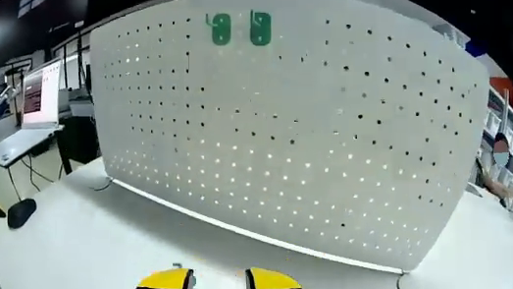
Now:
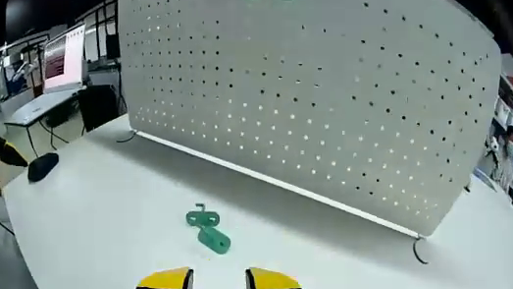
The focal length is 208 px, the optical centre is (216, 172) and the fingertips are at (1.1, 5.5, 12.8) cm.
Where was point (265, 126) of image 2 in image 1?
[241, 167]
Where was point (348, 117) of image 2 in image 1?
[330, 152]
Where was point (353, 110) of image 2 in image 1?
[335, 144]
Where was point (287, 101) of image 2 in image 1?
[264, 140]
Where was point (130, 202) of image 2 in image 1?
[108, 261]
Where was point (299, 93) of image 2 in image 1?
[276, 131]
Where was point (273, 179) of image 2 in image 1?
[249, 232]
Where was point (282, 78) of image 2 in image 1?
[258, 115]
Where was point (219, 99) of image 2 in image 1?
[194, 143]
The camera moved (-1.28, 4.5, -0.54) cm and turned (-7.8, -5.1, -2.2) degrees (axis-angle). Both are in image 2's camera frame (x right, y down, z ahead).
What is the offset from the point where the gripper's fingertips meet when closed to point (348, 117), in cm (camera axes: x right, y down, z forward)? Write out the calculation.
Same point in image 1: (330, 152)
Lens distortion: too large to triangulate
Depth by eye ≈ 22.8 cm
Right of the camera ≈ 17.5 cm
Down from the camera ≈ -7.2 cm
From the fingertips = (right, down, depth) - fingertips = (17.5, -7.2, 22.8) - (1.1, 5.5, 12.8) = (16.4, -12.7, 10.0) cm
Between the fingers? no
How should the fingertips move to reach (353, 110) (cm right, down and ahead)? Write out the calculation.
Same point in image 1: (335, 144)
Lens distortion: too large to triangulate
Depth by eye ≈ 22.0 cm
Right of the camera ≈ 17.9 cm
Down from the camera ≈ -8.0 cm
From the fingertips = (right, down, depth) - fingertips = (17.9, -8.0, 22.0) - (1.1, 5.5, 12.8) = (16.8, -13.5, 9.2) cm
Between the fingers? no
